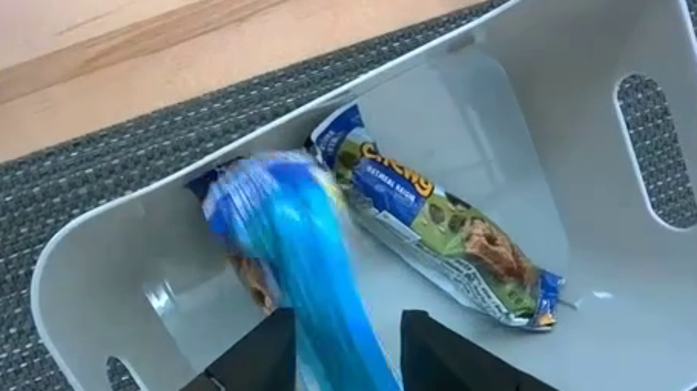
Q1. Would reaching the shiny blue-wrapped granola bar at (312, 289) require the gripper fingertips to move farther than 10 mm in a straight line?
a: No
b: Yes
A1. b

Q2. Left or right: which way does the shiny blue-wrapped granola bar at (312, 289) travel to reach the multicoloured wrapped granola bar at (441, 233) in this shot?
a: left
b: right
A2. b

